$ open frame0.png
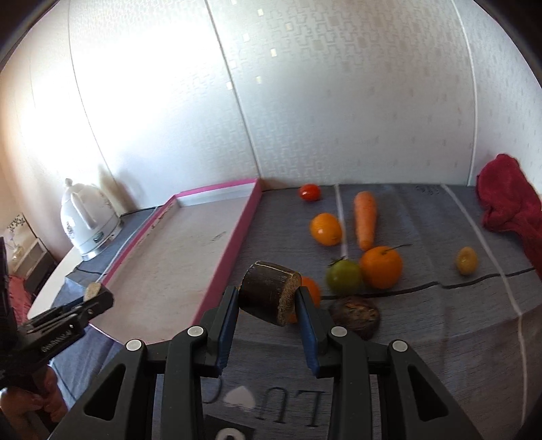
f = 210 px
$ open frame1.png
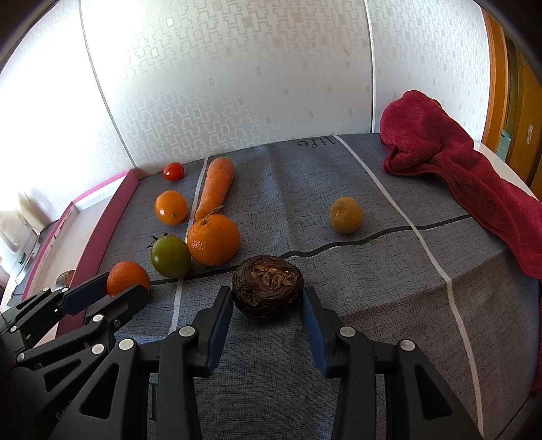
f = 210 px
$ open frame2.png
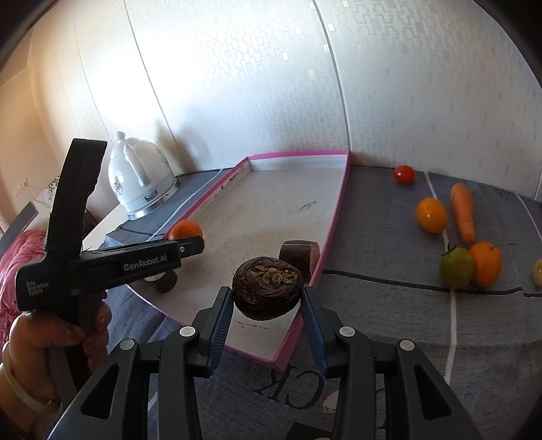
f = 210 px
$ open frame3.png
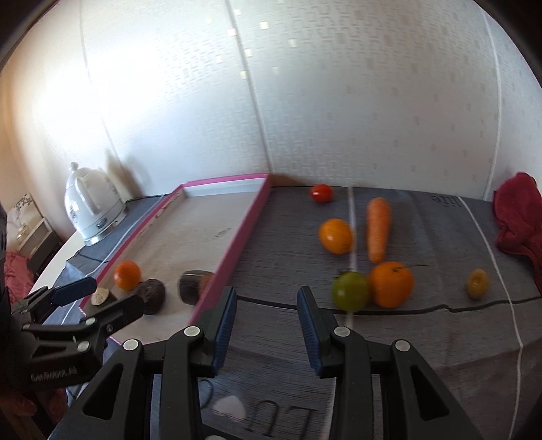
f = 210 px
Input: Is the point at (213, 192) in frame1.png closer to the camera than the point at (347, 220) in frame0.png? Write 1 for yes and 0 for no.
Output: 1
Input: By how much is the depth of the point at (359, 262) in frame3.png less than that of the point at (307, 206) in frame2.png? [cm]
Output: 5.7 cm.
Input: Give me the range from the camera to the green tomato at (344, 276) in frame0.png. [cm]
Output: Approx. 15.8 cm.
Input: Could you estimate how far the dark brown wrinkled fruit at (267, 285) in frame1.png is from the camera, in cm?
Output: Approx. 11.3 cm.
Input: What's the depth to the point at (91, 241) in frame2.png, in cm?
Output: Approx. 42.5 cm.
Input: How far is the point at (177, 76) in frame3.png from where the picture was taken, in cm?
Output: Approx. 24.3 cm.
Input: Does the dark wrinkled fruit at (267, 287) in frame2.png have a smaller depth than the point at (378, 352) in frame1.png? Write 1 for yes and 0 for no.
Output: 0
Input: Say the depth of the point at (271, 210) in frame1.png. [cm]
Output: Approx. 18.2 cm.
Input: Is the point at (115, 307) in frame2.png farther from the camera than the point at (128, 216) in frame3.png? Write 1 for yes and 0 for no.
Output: 0
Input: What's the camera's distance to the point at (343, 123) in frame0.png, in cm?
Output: Approx. 25.2 cm.
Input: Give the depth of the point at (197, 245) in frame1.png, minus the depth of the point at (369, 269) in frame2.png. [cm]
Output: -2.2 cm.
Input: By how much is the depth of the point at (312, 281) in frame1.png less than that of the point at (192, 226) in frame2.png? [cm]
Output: 7.9 cm.
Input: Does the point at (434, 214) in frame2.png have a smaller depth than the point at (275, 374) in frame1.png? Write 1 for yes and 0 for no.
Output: 0
